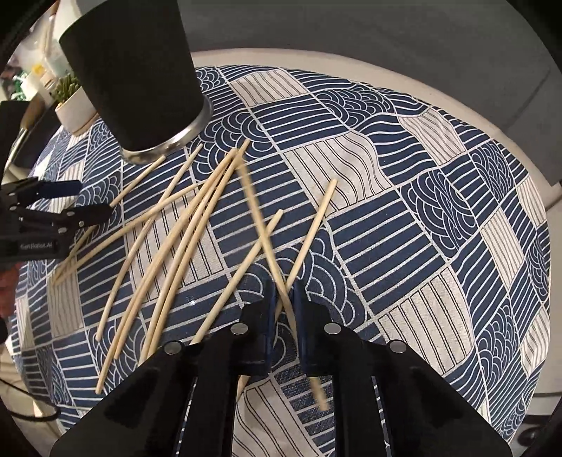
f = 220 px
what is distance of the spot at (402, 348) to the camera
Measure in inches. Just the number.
2.5

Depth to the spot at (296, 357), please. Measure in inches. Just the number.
4.5

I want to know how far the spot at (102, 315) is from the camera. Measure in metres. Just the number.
0.120

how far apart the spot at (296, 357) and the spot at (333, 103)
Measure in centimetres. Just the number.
23.7

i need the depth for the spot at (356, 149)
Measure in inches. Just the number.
6.8

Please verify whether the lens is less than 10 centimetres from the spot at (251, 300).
No

